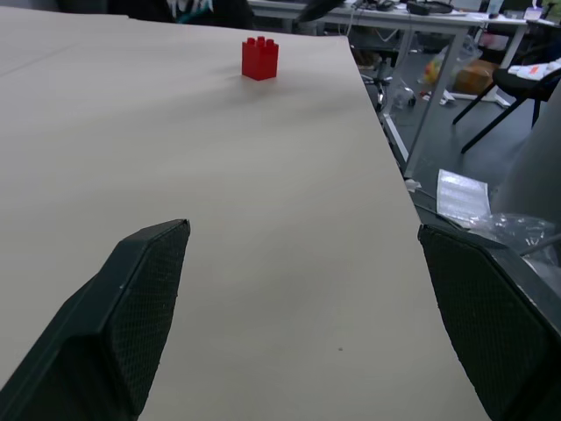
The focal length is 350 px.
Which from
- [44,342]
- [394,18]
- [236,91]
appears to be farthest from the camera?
[394,18]

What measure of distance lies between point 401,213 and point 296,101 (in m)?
0.205

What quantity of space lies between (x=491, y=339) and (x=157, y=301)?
0.231 ft

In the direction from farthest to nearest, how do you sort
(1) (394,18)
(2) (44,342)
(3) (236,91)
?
(1) (394,18) → (3) (236,91) → (2) (44,342)

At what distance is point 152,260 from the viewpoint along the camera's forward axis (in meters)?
0.074

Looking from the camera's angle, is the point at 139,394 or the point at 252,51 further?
the point at 252,51

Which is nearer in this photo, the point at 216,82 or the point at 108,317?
the point at 108,317

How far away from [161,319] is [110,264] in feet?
0.059

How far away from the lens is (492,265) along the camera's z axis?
69 mm

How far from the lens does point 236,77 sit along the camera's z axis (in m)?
0.435

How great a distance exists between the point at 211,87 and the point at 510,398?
400mm

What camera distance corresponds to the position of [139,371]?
67 millimetres

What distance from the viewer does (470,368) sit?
80 millimetres

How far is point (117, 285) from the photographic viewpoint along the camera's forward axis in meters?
0.064

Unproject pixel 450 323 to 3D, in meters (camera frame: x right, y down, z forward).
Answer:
(0.044, 0.029, 0.089)

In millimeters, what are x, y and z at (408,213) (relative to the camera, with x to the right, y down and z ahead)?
(84, 1, 227)

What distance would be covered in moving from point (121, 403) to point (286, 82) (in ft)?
1.367

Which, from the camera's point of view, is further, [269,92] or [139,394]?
[269,92]

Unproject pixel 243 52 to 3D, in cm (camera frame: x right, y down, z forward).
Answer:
(-4.7, -19.9, 42.9)

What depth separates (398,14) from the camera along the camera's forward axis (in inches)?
49.56

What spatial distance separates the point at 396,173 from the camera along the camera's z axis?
0.269 metres

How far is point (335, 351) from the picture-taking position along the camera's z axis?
137 millimetres
